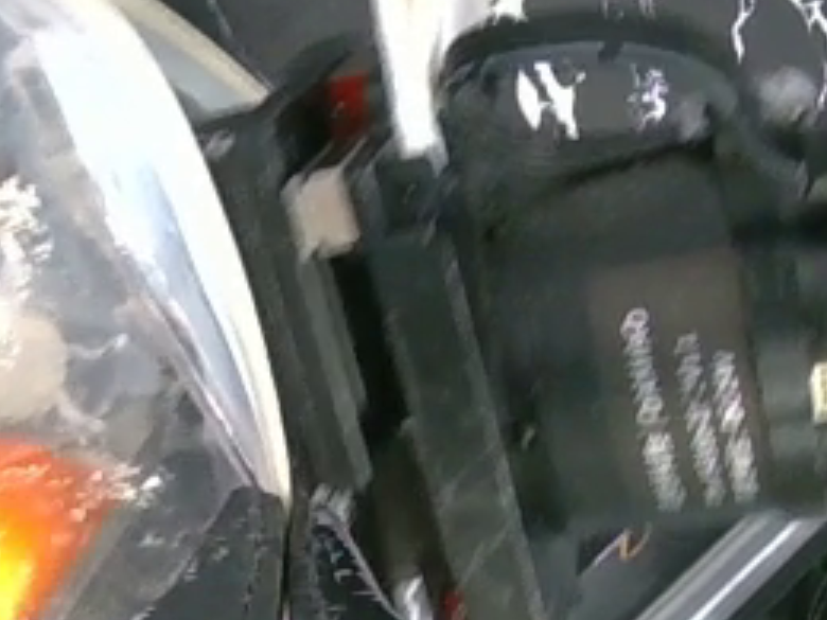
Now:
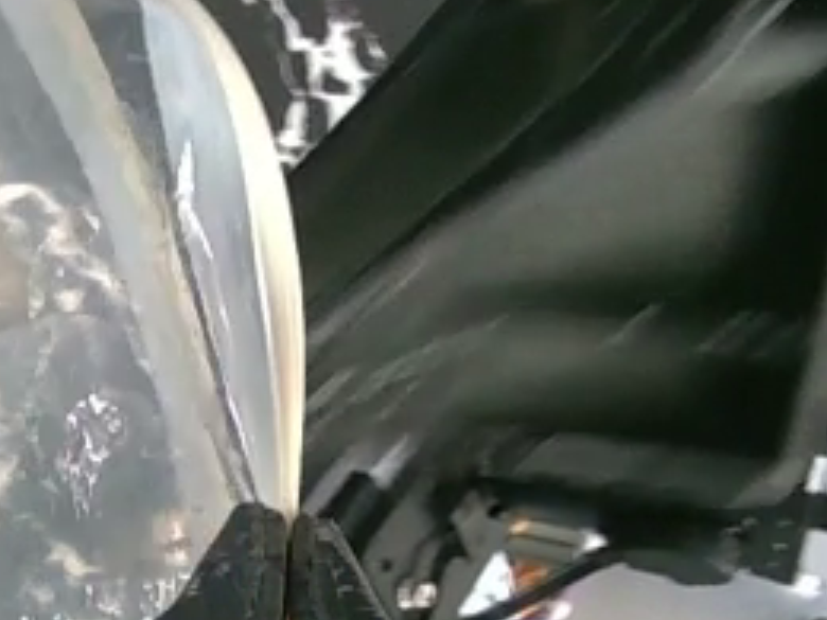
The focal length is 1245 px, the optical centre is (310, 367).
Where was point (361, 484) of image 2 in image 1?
out of view
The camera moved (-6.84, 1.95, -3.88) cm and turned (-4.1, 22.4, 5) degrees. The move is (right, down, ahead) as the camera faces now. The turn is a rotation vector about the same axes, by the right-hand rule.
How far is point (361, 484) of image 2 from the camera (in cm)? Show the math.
Same point in image 1: out of view, so can't triangulate
Estimated depth ≈ 47.8 cm
